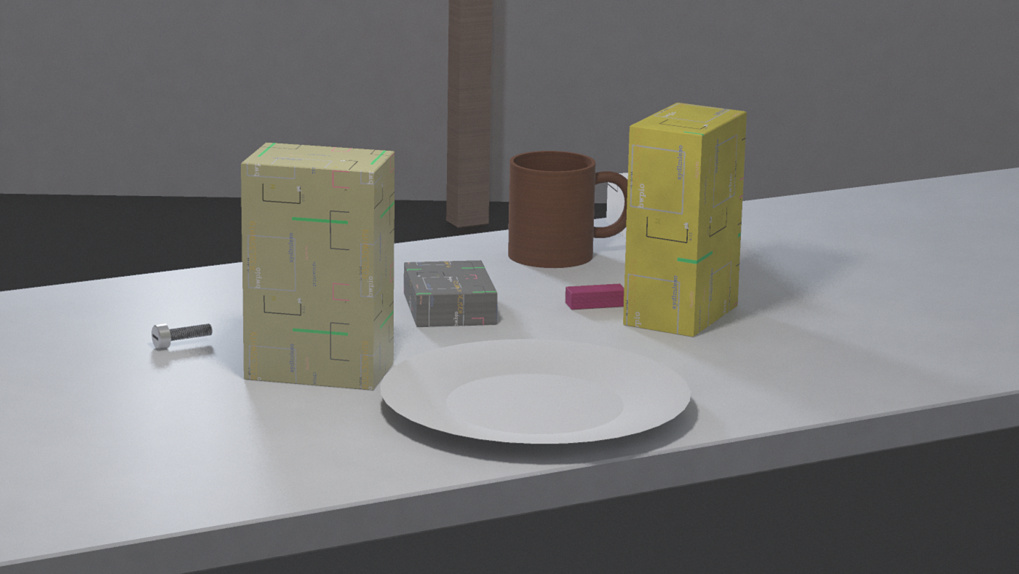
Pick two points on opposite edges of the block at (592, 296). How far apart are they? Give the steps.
Actual span ≈ 4.8 cm
Endpoints: (565, 298), (623, 295)
Span in pixels = √((623 - 565)² + (298 - 295)²) = 58 px
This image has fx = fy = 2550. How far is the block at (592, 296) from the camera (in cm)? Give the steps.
Distance = focal length × actual span / span in pixels = 2550 × 4.8 / 58 = 211.0 cm
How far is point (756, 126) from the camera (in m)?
5.054
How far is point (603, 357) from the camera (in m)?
1.925
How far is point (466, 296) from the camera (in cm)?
202.4
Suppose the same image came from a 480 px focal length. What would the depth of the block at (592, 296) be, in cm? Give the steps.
Distance = focal length × actual span / span in pixels = 480 × 4.8 / 58 = 39.7 cm
